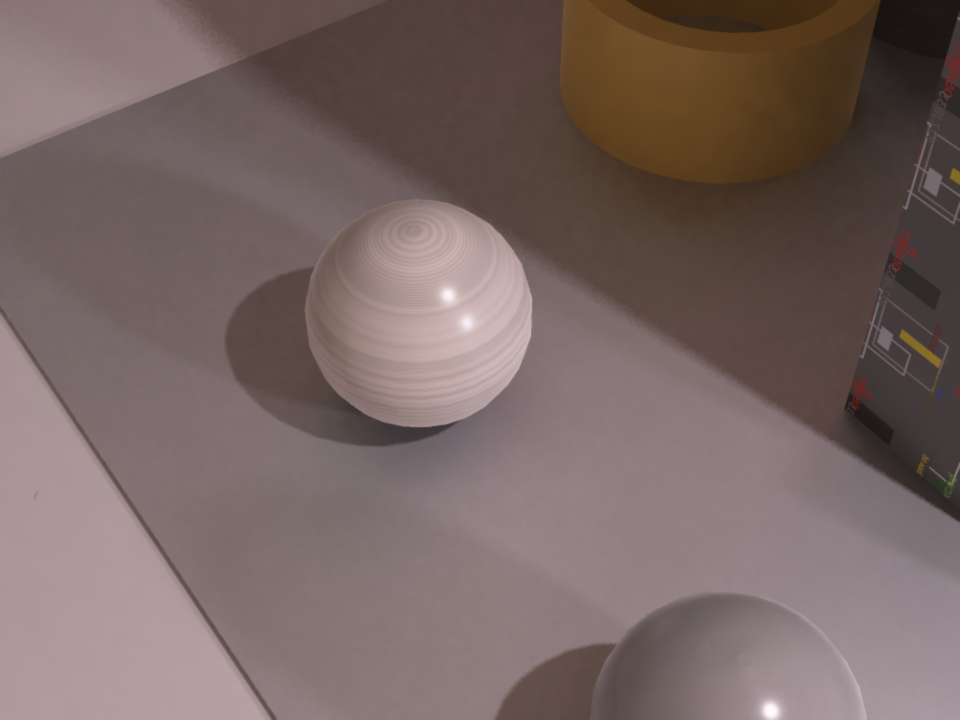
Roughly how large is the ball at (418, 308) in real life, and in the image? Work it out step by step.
True size ≈ 5.5 cm
Edges: (418, 200), (418, 426)
Size in pixels = 426 − 200 = 226 px
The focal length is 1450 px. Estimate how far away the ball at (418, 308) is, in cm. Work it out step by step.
Distance from the camera = focal length × true size / size in pixels = 1450 × 5.5 / 226 = 35.3 cm
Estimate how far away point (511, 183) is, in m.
0.436
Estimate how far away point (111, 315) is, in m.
0.401
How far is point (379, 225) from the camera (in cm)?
34.5
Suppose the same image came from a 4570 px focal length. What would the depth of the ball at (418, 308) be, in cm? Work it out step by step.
Distance from the camera = focal length × true size / size in pixels = 4570 × 5.5 / 226 = 111.2 cm
